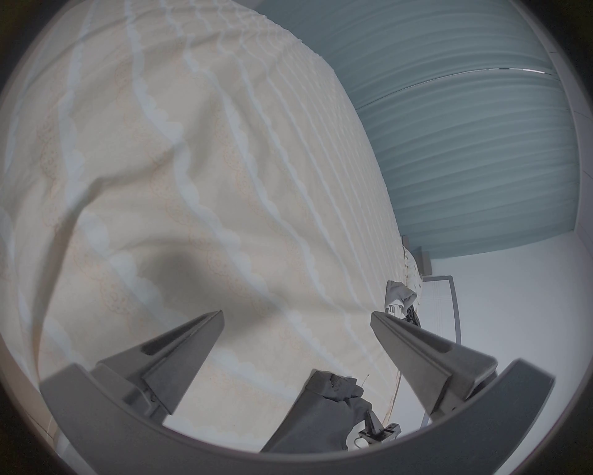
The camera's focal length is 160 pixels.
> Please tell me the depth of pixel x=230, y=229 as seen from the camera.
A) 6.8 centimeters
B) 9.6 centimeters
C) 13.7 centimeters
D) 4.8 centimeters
C)
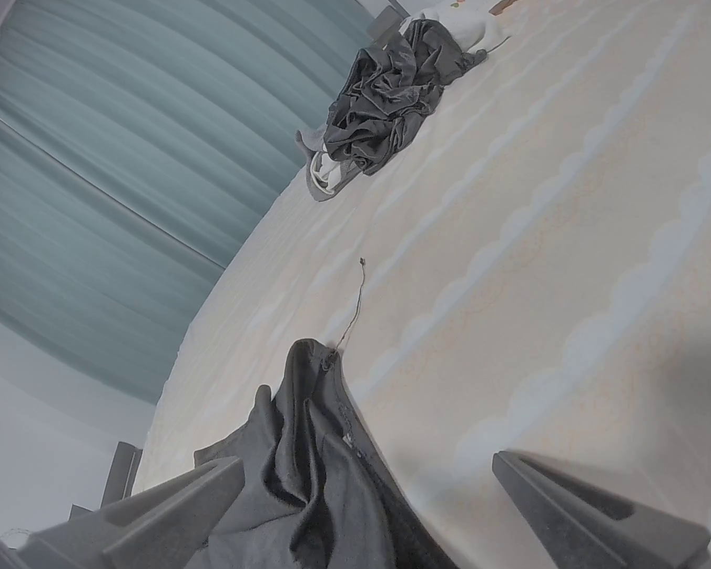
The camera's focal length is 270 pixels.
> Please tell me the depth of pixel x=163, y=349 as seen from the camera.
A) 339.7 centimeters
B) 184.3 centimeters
B)
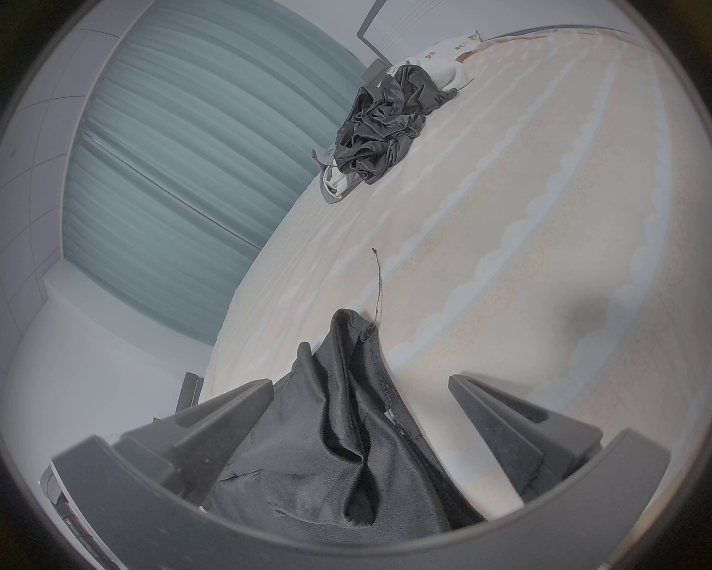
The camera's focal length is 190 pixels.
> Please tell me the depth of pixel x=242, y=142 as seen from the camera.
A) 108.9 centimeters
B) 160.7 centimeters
A)
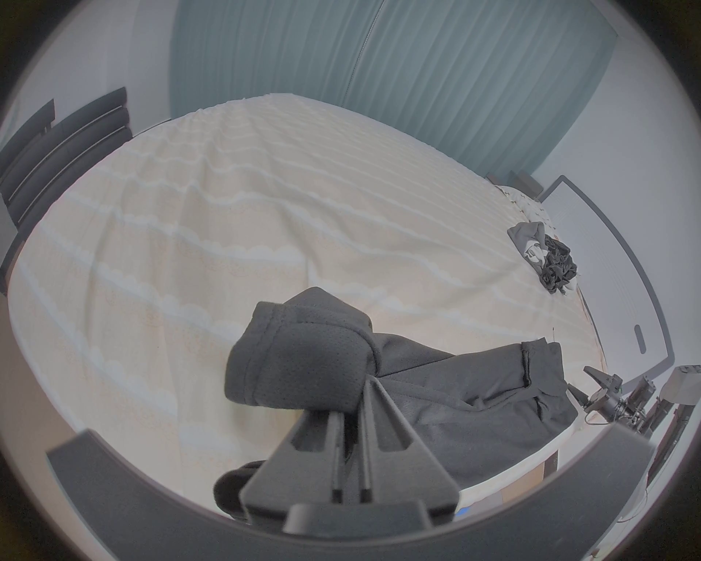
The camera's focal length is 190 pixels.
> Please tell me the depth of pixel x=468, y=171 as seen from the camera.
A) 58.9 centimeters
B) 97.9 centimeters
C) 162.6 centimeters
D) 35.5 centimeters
B)
